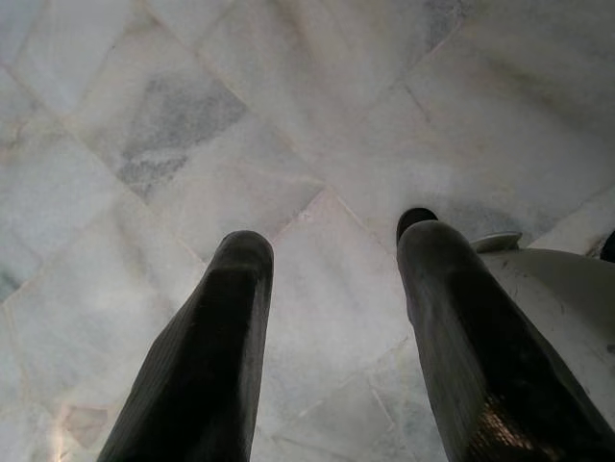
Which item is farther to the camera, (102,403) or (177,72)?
(102,403)

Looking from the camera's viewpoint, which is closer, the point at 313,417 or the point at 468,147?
the point at 468,147

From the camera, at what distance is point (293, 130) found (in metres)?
0.647

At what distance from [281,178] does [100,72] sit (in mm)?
380

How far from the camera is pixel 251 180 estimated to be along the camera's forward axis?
2.188ft

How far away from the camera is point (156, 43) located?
67.1 centimetres

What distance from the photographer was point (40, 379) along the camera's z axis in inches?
30.92

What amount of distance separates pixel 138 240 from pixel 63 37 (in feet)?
1.267

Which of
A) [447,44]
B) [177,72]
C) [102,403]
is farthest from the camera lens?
[102,403]

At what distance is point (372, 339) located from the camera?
26.02 inches

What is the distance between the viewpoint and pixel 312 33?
24.71 inches

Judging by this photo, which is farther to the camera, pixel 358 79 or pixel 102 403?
pixel 102 403

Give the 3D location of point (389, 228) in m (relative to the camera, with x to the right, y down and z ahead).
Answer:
(0.129, -0.004, 0.638)

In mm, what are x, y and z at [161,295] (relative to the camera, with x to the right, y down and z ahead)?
(-273, 119, 719)

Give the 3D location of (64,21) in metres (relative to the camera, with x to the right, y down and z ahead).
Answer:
(-0.438, -0.373, 0.694)

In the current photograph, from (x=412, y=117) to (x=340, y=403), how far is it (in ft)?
1.624

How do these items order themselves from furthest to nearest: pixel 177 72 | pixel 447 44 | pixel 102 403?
pixel 102 403
pixel 177 72
pixel 447 44

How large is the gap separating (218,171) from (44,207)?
14.08 inches

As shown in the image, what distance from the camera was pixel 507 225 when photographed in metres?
0.611

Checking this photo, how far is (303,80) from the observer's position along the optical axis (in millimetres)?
637

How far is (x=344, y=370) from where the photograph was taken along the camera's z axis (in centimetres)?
67.4

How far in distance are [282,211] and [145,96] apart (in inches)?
12.40

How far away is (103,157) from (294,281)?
1.359 feet
